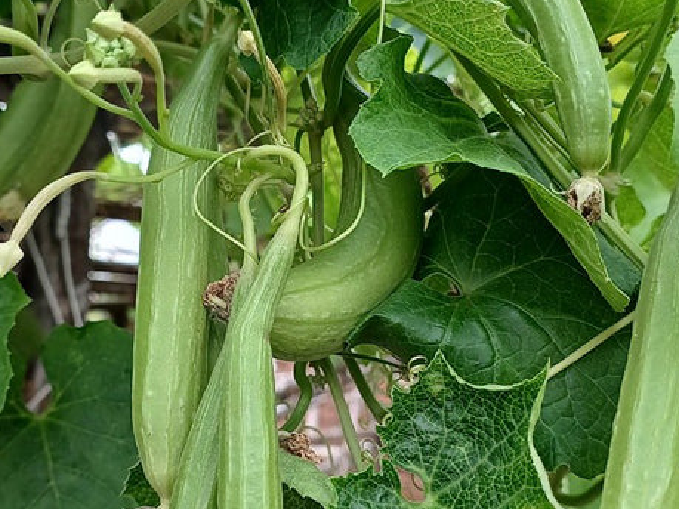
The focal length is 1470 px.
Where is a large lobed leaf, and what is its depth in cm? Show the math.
Pixel: (508, 312)
Opposite edges: (434, 209), (605, 460)
Apparent size = √((605 - 434)² + (460 - 209)²) = 304 px
Physical size ≈ 16.5 cm
Depth = focal length × physical size / apparent size = 1470 × 16.5 / 304 = 79.8 cm
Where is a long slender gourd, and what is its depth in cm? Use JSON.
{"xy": [253, 503], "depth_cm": 65.6}
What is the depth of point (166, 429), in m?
0.720
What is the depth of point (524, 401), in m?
0.705
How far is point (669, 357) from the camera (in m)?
0.681
